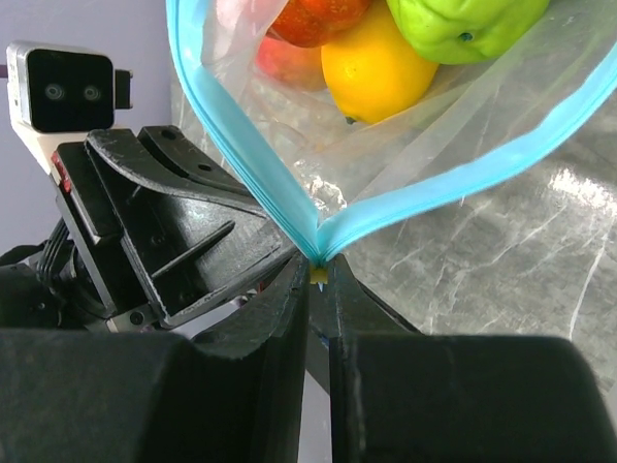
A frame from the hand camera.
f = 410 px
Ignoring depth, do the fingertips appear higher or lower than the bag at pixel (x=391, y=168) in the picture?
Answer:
Lower
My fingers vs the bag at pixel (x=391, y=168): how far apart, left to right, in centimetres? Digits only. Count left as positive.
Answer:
-4.5
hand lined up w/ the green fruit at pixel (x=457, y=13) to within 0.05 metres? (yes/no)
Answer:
No
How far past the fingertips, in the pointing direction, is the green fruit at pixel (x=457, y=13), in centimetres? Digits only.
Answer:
7.6
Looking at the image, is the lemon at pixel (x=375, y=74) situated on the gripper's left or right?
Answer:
right
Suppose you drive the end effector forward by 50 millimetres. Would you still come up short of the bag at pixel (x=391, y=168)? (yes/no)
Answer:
Yes
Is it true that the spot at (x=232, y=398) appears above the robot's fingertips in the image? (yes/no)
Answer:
No
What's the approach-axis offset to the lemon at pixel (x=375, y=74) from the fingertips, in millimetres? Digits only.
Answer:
110
